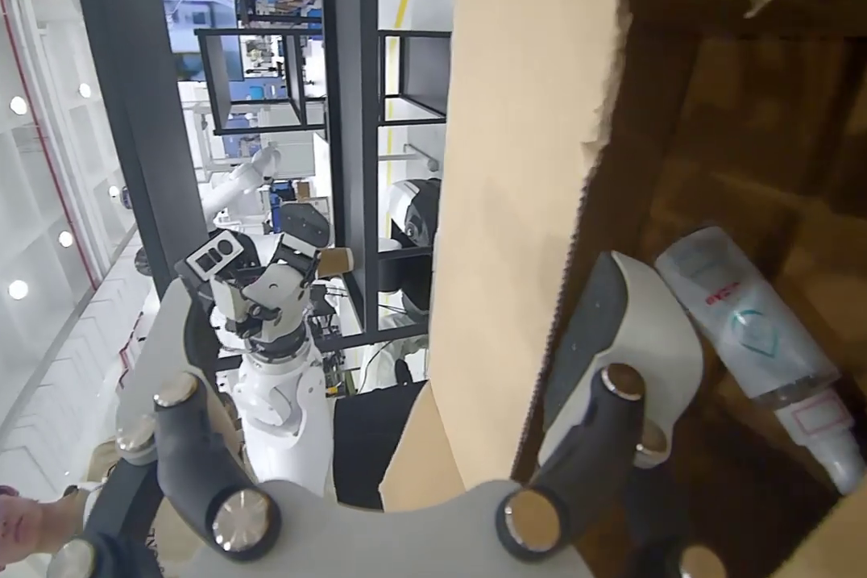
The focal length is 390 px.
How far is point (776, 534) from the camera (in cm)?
17.5
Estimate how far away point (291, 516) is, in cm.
5.7
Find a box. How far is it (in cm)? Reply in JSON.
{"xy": [763, 103], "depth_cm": 18.2}
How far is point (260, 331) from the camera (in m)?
0.376
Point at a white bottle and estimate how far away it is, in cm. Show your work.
Location: (760, 339)
Edges: (740, 385), (807, 332)
Apparent size = √((807 - 740)² + (385 - 332)²) = 85 px
True size ≈ 3.8 cm
Distance = focal length × true size / apparent size = 390 × 3.8 / 85 = 17.4 cm
